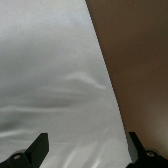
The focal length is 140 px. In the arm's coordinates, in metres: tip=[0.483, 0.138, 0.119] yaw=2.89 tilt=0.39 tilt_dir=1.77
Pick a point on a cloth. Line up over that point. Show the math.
Cloth: at (37, 70)
Spot straight below the gripper: (80, 86)
Offset right in the picture ≈ -0.074 m
Offset up in the picture ≈ 0.041 m
Picture right, in the arm's axes = (cos(yaw), sin(yaw)) = (cos(2.89), sin(2.89)) = (-0.969, 0.249)
Picture up, in the arm's axes = (-sin(yaw), cos(yaw)) = (-0.249, -0.969)
Move = offset right * picture right + offset up * picture up = -0.074 * (-0.969, 0.249) + 0.041 * (-0.249, -0.969) = (0.061, -0.058) m
New position = tip + move = (0.483, 0.138) + (0.061, -0.058) = (0.544, 0.080) m
Length of the move = sqrt(0.061^2 + (-0.058)^2) = 0.084 m
Lined up before moving (within 0.02 m)? 0.084 >= 0.02, so no
